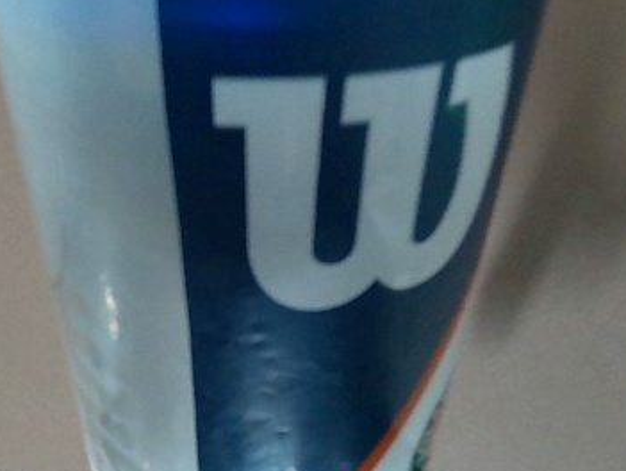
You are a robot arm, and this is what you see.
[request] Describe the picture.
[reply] A blurry close-up shows a shiny, tapering container with a dark blue label, a large pale W and a thin orange curve, against a plain greyish-beige background.
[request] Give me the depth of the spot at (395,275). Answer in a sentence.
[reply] The estimated depth of the spot at (395,275) from the camera is 0.093 m.
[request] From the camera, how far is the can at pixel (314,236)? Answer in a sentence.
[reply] The distance from the camera to the can at pixel (314,236) is 0.085 m.
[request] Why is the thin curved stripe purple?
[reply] The thin curved stripe is actually orange, not purple.
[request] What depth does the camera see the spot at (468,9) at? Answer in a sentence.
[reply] Along the camera's viewing axis, the spot at (468,9) is 0.085 m out.
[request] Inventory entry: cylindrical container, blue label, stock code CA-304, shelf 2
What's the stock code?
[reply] The stock code is CA-304.
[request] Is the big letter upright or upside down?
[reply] The big letter is upright, with a slight tilt.
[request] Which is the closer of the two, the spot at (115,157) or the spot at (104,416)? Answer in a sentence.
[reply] The spot at (115,157) and the spot at (104,416) differ in depth, and the closer of them is the spot at (115,157).
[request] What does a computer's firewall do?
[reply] A firewall monitors network traffic and blocks connections that its rules don't allow.
